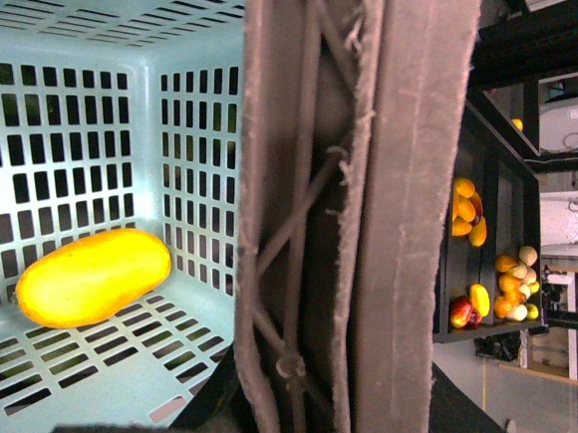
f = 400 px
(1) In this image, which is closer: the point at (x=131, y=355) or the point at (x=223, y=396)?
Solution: the point at (x=223, y=396)
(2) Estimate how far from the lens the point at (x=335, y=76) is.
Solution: approximately 7.0 centimeters
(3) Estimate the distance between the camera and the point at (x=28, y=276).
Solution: approximately 26.2 centimeters
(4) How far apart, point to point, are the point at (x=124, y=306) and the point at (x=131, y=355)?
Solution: approximately 4.4 centimeters
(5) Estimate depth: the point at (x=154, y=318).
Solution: approximately 31.0 centimeters
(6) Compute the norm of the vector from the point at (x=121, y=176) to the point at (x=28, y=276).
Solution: approximately 10.3 centimeters
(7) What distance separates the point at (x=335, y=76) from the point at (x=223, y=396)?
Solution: approximately 6.2 centimeters
